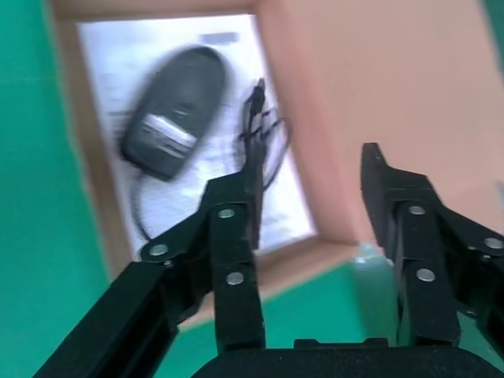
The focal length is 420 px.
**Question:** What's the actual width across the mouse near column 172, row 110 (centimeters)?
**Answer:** The mouse near column 172, row 110: about 5.7 cm.

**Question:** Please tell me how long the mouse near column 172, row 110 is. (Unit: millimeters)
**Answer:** Best guess, 115 mm.

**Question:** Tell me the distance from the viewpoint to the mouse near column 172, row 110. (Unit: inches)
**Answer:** The depth is 12.8 in.

